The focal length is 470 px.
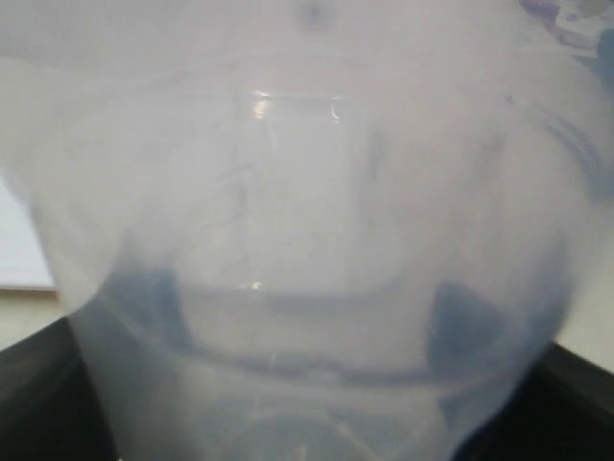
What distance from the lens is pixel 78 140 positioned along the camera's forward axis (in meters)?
0.25

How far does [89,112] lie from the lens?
0.875 ft

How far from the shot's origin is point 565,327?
0.649 feet

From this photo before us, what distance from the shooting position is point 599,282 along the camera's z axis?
0.22 m

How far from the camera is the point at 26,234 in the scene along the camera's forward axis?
22.5cm

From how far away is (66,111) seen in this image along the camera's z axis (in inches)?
10.46
